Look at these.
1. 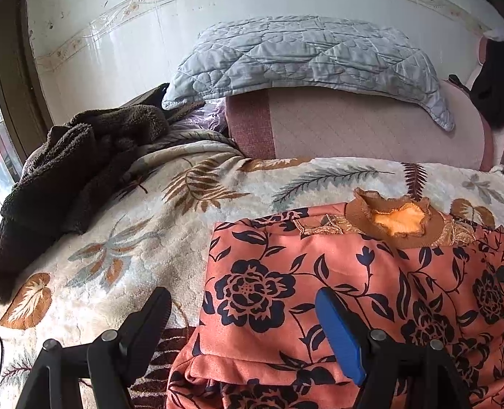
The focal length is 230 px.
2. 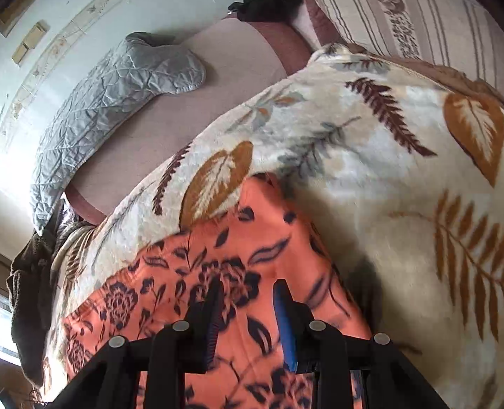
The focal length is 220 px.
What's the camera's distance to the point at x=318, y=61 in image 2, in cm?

Around 41.8 cm.

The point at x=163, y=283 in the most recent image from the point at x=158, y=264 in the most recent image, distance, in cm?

Around 2.6 cm.

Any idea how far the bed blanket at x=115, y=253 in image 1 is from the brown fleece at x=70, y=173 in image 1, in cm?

Around 20.1 cm.

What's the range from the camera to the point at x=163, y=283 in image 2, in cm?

Around 22.1 cm.

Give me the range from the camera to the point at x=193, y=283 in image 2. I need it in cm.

Around 20.6 cm.

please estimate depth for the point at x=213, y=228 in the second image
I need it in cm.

Around 23.7 cm.

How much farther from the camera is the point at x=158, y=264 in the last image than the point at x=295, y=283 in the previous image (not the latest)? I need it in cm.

4.2 cm.

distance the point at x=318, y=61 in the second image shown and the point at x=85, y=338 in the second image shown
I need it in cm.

Around 74.3 cm.

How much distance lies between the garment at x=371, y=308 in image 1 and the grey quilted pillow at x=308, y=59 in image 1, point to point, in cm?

Around 38.1 cm.

